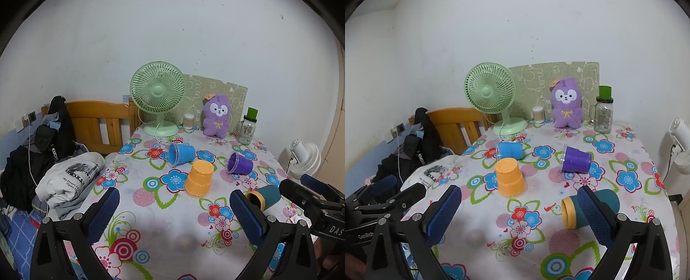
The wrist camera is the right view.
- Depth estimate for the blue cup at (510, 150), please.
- Approx. 41.8 cm
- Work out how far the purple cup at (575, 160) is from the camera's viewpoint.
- Approx. 32.4 cm
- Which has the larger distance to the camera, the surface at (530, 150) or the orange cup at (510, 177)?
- The surface at (530, 150)
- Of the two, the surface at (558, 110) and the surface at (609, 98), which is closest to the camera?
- The surface at (609, 98)
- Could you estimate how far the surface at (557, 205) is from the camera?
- Approx. 27.7 cm
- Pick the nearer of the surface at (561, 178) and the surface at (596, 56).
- The surface at (561, 178)
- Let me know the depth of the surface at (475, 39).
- Approx. 60.2 cm
